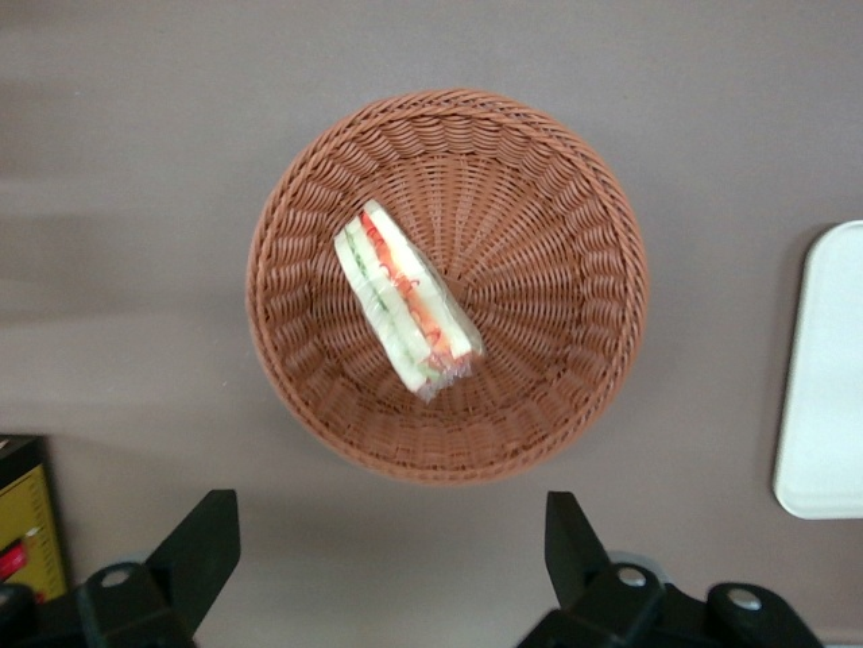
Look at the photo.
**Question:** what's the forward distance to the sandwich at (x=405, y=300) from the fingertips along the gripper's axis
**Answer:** 7 in ahead.

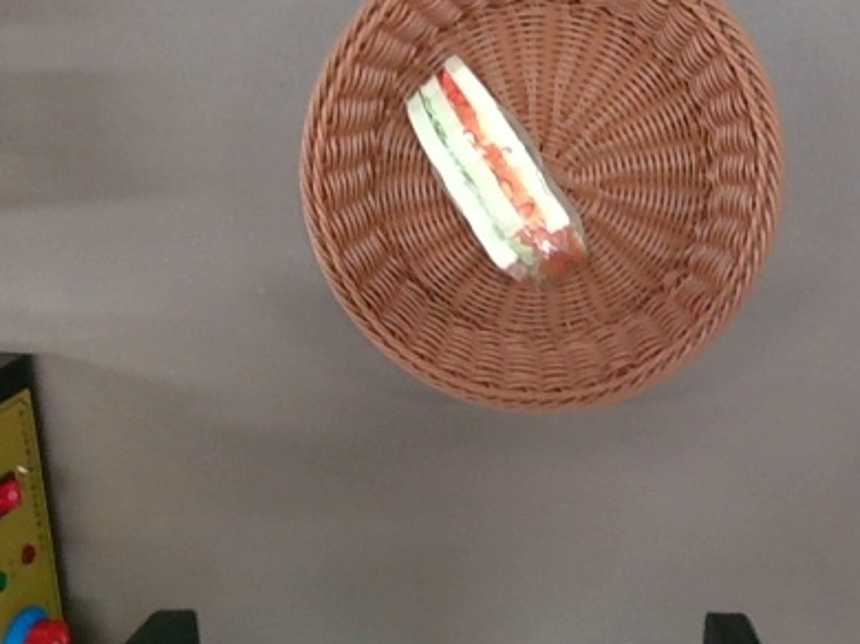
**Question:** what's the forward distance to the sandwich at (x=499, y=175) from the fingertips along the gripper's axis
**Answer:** 13 in ahead.

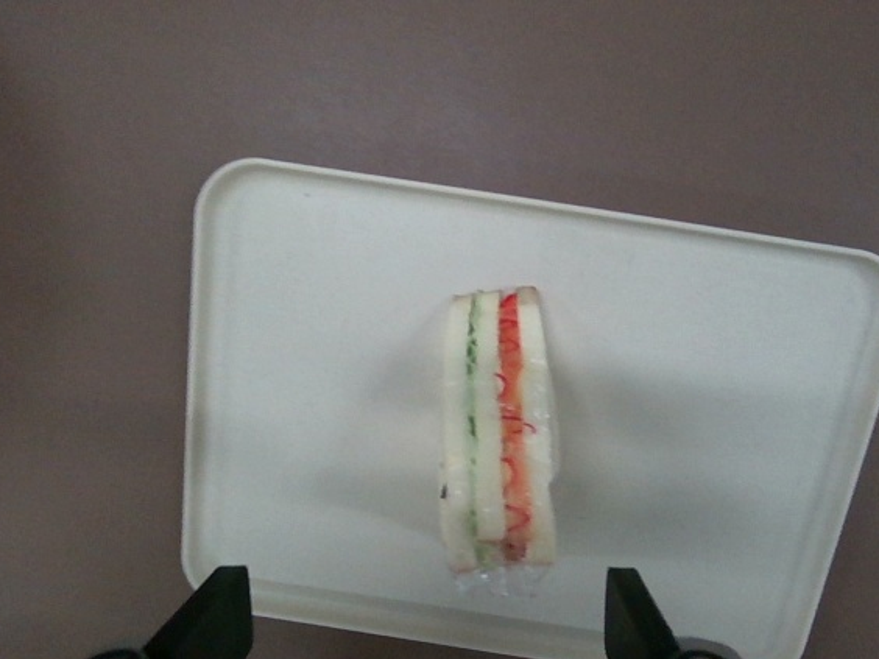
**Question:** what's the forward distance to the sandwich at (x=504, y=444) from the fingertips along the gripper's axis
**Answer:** 4 in ahead.

